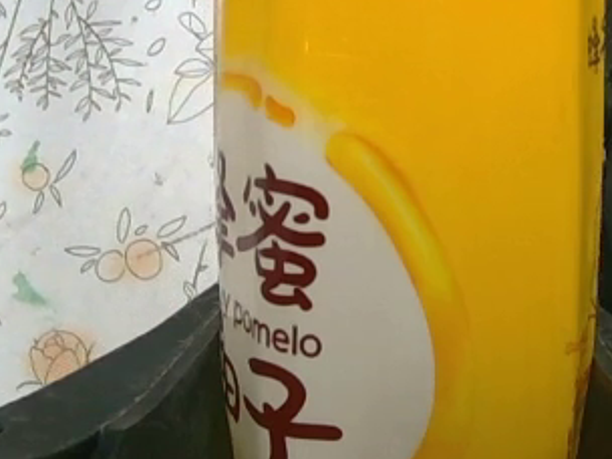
Prompt: Is it more than 5cm from the camera to the spot at (x=262, y=156)? True or false?
Response: true

Prompt: What's farther from the viewpoint: the spot at (x=23, y=194) or the spot at (x=351, y=71)?
Response: spot at (x=23, y=194)

Prompt: What distance is the spot at (x=119, y=373) from the camera at (centimeters)? Digits only.
Response: 9.8

Prompt: How far off is the spot at (x=220, y=83) from whoever took this picture (centimeters)? Digits only.
Response: 9.0

Prompt: How long would a straight line from the spot at (x=262, y=156) to the spot at (x=220, y=83) be (centimeters)? Digits only.
Response: 1.2

Prompt: The spot at (x=119, y=373) and the spot at (x=244, y=381): distance (centimeters)? Digits only.
Response: 1.5

